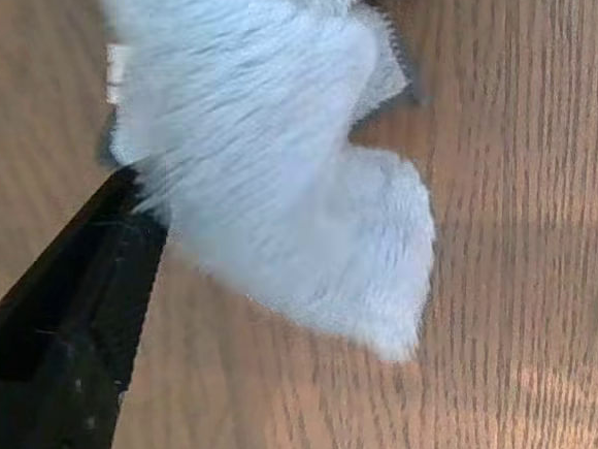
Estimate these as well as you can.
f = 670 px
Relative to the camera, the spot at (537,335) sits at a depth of 28.6 centimeters.
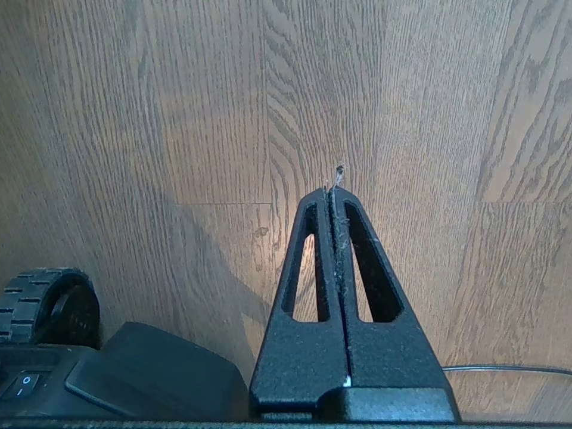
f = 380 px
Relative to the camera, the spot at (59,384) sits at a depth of 33.0 centimeters.
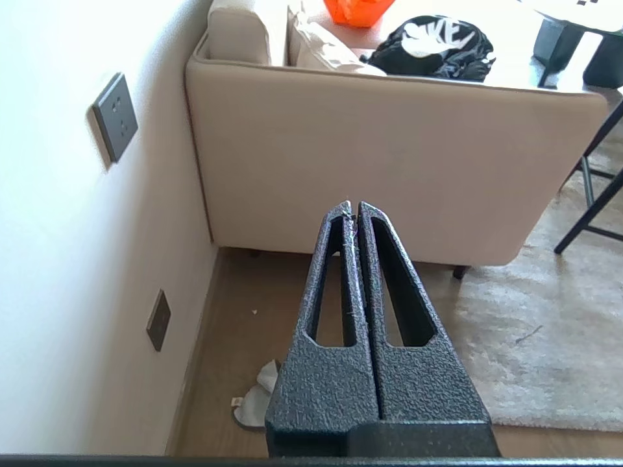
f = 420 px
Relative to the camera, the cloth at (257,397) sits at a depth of 101.2 centimeters.
